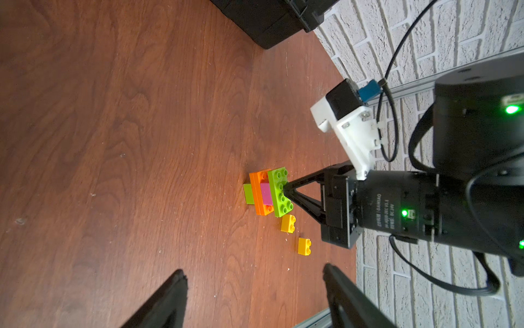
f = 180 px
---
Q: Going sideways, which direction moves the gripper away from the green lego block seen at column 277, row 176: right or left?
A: left
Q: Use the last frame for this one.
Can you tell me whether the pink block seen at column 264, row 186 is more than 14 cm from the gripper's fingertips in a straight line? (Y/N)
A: Y.
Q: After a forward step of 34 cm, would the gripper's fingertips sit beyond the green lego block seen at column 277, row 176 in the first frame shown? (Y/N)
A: Y.
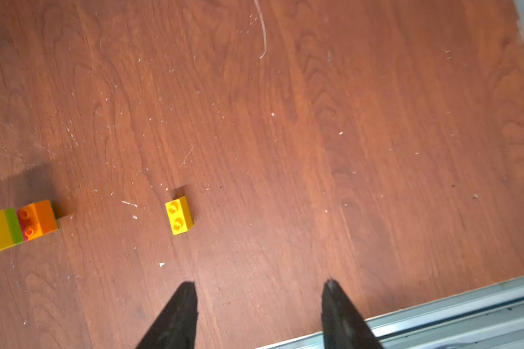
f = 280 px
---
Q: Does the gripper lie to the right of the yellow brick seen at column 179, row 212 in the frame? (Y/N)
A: Y.
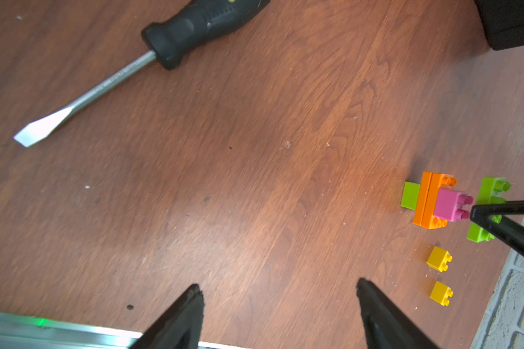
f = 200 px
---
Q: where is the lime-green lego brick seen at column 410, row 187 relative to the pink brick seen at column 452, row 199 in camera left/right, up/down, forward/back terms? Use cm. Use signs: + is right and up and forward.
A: [-2.9, 1.2, 3.1]
